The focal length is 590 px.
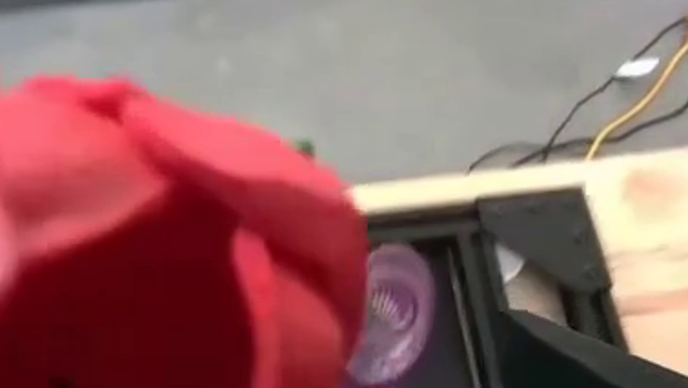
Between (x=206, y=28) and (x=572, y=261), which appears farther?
(x=206, y=28)

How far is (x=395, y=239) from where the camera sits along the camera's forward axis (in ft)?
1.116

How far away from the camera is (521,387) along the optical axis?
10.0cm

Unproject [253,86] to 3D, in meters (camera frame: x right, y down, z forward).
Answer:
(-0.219, -0.255, 1.424)

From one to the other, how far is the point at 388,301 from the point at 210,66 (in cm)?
128.5

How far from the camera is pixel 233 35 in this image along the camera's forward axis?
4.903ft

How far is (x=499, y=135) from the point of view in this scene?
1.378 m

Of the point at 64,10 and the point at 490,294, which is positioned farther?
the point at 64,10

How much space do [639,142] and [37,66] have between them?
56.40 inches

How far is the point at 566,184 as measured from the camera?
1.198ft

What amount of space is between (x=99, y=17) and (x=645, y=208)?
148.9 centimetres

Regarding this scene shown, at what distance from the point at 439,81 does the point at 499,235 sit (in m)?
1.150

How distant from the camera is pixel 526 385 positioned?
0.321 ft

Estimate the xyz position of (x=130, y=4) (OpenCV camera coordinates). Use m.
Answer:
(-0.563, -0.496, 1.537)

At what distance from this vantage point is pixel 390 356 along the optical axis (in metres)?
0.261

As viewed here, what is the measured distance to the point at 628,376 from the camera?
0.081 meters
